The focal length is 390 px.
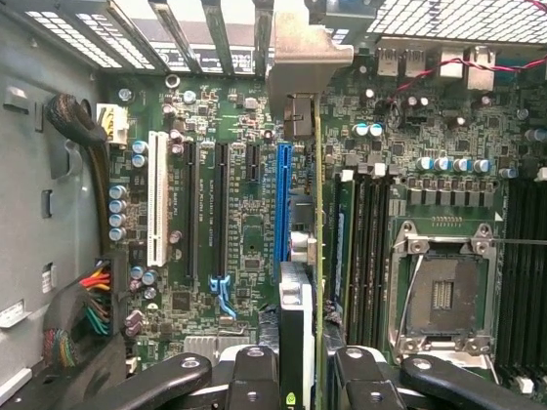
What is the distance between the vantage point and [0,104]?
0.523 ft

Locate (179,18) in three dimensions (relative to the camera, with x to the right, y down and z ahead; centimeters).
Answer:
(-4.0, -7.9, 16.2)

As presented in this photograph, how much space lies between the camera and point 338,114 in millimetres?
258

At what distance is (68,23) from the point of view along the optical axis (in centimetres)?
16.7

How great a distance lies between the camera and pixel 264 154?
258 mm

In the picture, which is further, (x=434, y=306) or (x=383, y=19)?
(x=434, y=306)

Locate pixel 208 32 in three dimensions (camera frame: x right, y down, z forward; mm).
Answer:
(-30, -80, 179)

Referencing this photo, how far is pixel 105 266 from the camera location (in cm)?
23.6

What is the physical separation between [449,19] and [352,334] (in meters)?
0.20

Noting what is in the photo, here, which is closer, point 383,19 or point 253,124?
point 383,19

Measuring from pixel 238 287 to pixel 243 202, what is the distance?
0.06 meters

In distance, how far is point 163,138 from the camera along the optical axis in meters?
0.24

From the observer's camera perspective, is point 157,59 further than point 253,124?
No

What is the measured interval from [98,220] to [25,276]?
7.7 cm

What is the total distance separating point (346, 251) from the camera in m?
0.26

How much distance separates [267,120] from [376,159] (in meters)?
0.08

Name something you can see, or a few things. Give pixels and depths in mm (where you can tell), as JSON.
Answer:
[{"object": "motherboard", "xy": [250, 234], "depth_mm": 262}, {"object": "gpu", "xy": [297, 304]}]

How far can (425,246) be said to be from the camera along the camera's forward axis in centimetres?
26.4
